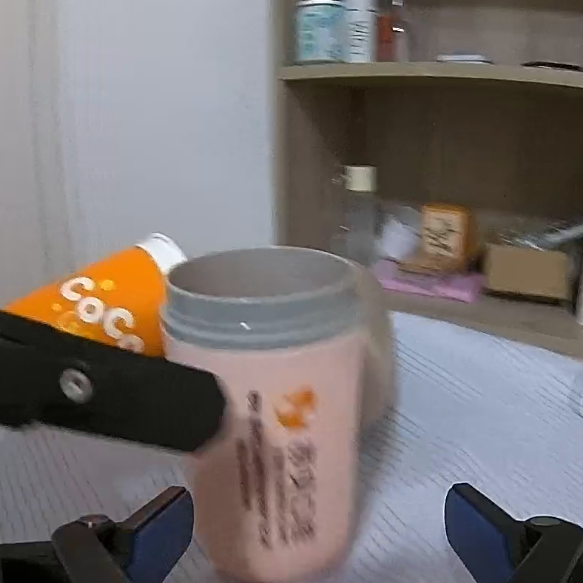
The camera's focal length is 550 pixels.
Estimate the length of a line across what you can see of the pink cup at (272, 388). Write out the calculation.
Actual size ≈ 11.6 cm
Endpoints: (251, 249), (302, 577)
Size in pixels = √((302 − 251)² + (577 − 249)²) = 332 px
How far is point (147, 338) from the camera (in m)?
0.331
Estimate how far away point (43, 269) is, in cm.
134.0
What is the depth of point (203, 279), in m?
0.177
